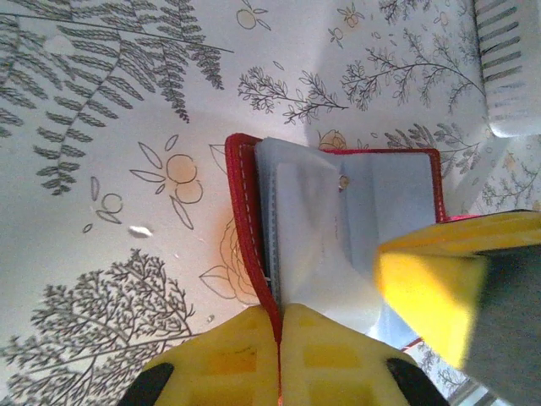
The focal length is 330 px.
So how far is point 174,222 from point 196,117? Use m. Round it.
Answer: Approx. 0.04 m
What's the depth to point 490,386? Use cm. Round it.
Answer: Approx. 9 cm
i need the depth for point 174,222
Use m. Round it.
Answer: Approx. 0.11 m
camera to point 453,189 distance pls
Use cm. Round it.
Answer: Approx. 21 cm
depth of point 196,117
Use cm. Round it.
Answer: Approx. 12 cm
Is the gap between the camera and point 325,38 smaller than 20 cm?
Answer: Yes
